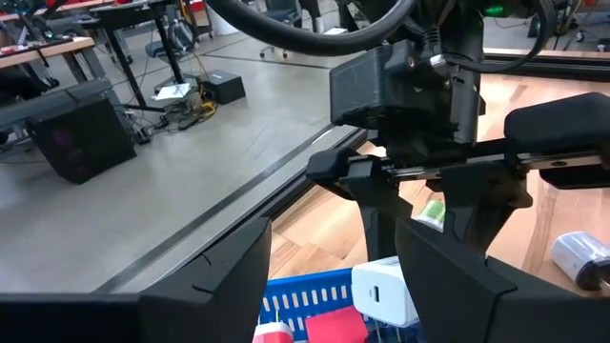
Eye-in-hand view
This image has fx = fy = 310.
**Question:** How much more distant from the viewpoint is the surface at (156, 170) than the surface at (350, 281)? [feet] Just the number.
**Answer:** 6.4

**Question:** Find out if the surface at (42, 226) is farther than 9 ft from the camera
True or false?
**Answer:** False.

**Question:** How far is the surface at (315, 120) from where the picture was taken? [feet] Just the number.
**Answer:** 7.9

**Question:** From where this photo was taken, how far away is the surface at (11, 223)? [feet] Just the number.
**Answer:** 6.2

